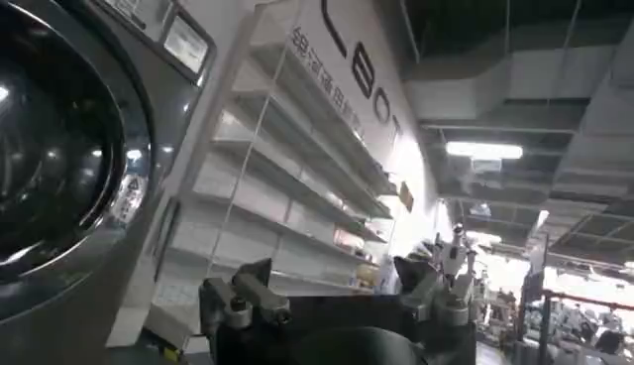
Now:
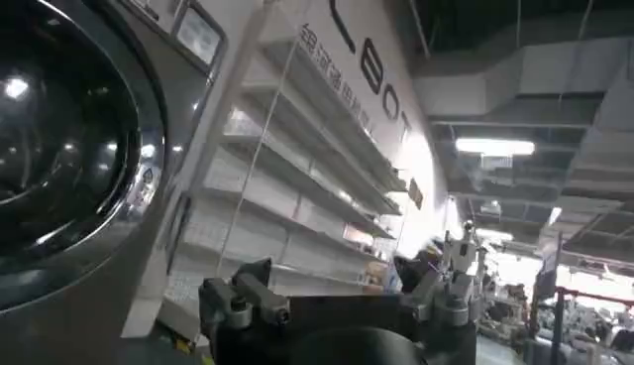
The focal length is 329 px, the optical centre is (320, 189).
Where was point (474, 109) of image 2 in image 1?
[463, 113]
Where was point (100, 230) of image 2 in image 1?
[86, 240]
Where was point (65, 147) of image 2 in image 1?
[48, 155]
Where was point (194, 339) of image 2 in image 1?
[182, 347]
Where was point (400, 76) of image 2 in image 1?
[392, 80]
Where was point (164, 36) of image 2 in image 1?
[151, 44]
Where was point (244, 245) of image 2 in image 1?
[234, 250]
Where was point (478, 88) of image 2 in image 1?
[468, 93]
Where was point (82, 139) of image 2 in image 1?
[65, 148]
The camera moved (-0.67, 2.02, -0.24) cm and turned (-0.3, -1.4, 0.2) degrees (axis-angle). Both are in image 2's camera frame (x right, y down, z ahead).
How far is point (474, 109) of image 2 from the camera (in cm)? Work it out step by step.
Match in image 1: (463, 113)
Lens distortion: small
Corrected for the turn = (463, 113) rotated by (0.3, 1.4, -0.2) degrees = (473, 110)
Parallax in x = 473 - 474 = -1 px, too small to triangulate
Depth ~ 459.7 cm
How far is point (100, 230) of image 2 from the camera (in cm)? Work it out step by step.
Match in image 1: (86, 240)
Lens distortion: small
Corrected for the turn = (86, 240) rotated by (0.3, 1.4, -0.2) degrees = (98, 238)
Parallax in y = 238 - 230 = 8 px, too small to triangulate
Depth ~ 64.7 cm
